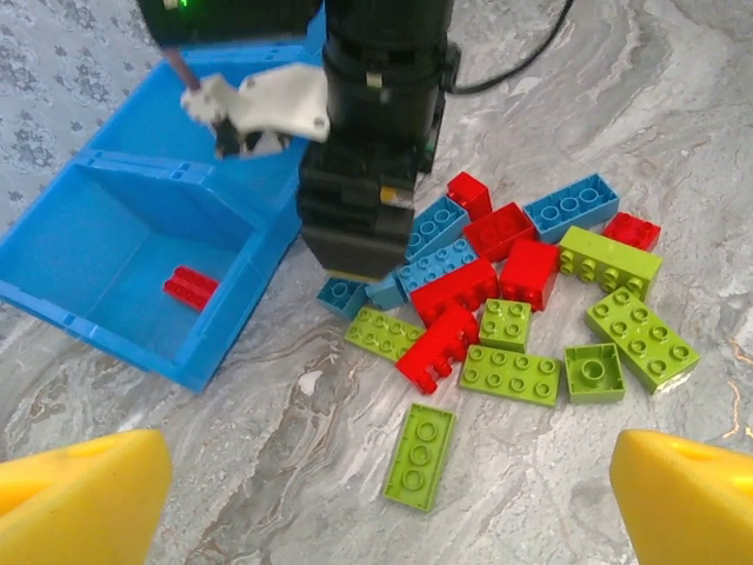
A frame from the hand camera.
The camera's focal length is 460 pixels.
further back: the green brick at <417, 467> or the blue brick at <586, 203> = the blue brick
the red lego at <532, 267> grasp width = 3.6 centimetres
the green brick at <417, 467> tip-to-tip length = 6.3 centimetres
